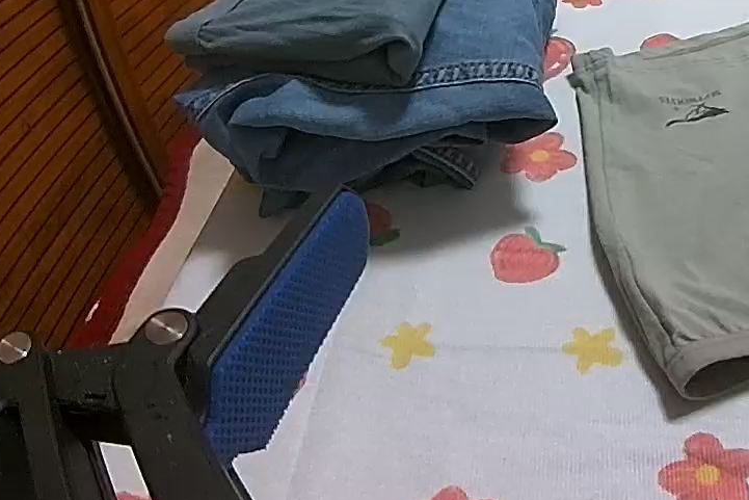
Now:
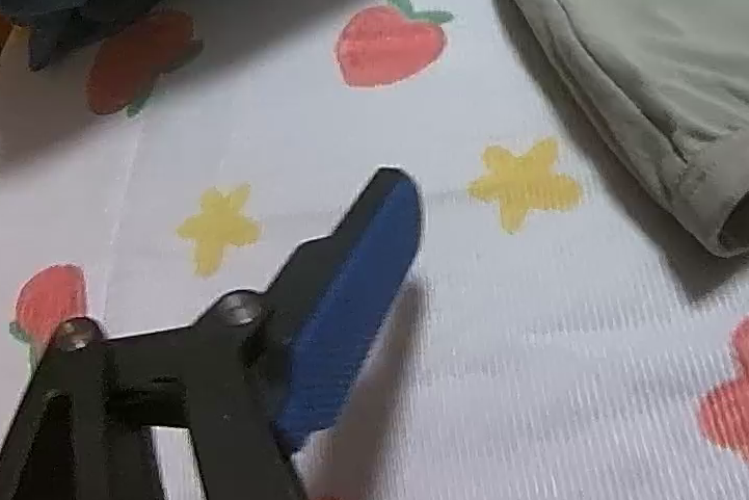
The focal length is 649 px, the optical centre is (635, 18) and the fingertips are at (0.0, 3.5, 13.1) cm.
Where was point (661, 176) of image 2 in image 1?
[663, 355]
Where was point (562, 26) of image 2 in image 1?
[626, 269]
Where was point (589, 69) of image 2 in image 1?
[636, 295]
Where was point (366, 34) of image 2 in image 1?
[510, 250]
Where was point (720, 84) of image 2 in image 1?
[707, 312]
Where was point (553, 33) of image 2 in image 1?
[620, 272]
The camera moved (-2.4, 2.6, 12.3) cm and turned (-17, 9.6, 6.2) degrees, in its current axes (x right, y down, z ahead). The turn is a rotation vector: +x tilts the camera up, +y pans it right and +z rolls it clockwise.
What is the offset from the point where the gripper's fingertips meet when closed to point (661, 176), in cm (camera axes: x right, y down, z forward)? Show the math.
Match in image 1: (663, 355)
Lens distortion: too large to triangulate
Depth by eye ≈ 12.9 cm
Right of the camera = (x - centre x) * depth / focal length = (661 - 635) * 12.9 / 649 = 0.5 cm
Down from the camera = (y - centre y) * depth / focal length = (176 - 18) * 12.9 / 649 = 3.1 cm
From the fingertips = (right, down, depth) - fingertips = (0.5, 3.1, 12.9) - (0.0, 3.5, 13.1) = (0.5, -0.4, -0.2) cm
Between the fingers? yes
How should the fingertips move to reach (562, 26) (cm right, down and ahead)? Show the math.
Match in image 1: (626, 269)
Lens distortion: too large to triangulate
Depth by eye ≈ 16.3 cm
Right of the camera = (x - centre x) * depth / focal length = (562 - 635) * 16.3 / 649 = -1.8 cm
Down from the camera = (y - centre y) * depth / focal length = (26 - 18) * 16.3 / 649 = 0.2 cm
From the fingertips = (right, down, depth) - fingertips = (-1.8, 0.2, 16.3) - (0.0, 3.5, 13.1) = (-1.8, -3.3, 3.2) cm
Between the fingers? no
